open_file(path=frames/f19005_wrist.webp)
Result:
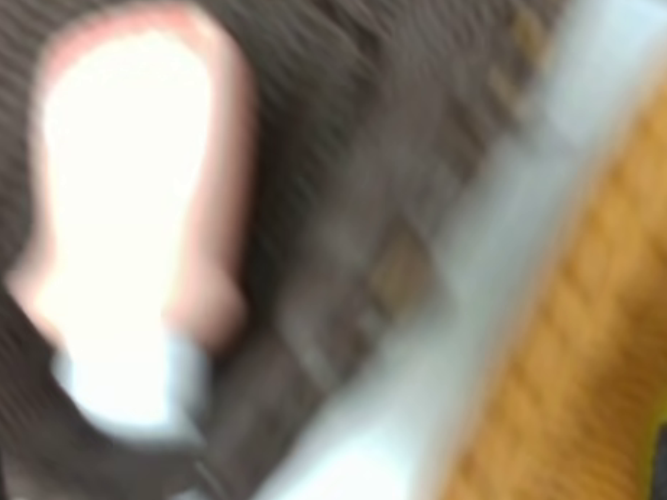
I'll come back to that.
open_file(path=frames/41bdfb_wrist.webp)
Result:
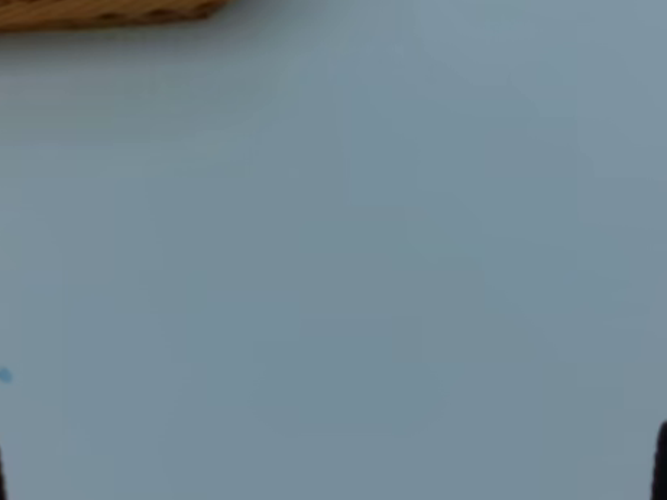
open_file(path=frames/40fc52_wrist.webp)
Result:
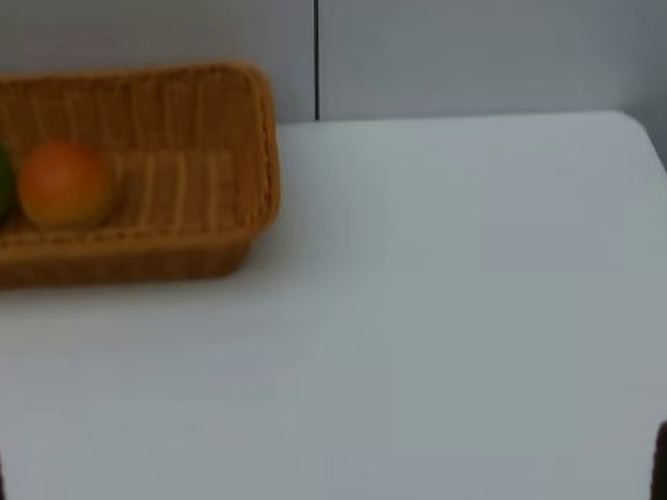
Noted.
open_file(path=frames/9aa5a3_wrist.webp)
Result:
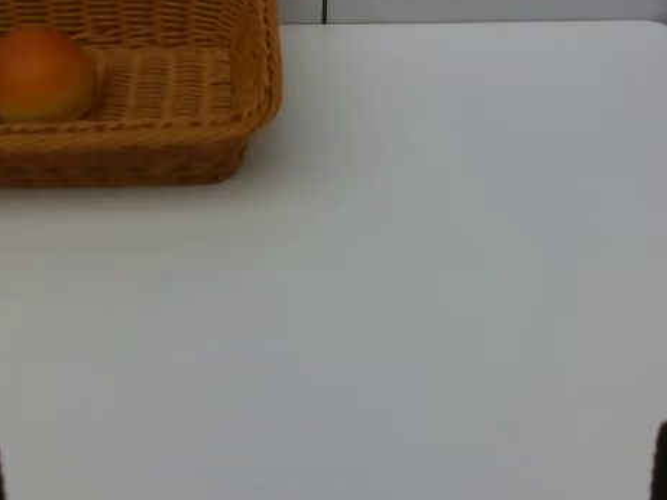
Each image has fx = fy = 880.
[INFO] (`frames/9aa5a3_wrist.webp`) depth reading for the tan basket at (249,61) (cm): 57.4
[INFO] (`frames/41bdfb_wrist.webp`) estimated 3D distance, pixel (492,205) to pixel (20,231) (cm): 23.5
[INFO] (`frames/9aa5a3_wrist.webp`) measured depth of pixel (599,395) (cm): 44.3
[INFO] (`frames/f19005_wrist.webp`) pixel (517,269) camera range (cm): 27.5
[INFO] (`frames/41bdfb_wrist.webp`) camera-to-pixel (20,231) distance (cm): 43.4
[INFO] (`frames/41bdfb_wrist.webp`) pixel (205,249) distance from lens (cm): 43.4
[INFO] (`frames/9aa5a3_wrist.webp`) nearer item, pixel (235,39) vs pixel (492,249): pixel (492,249)
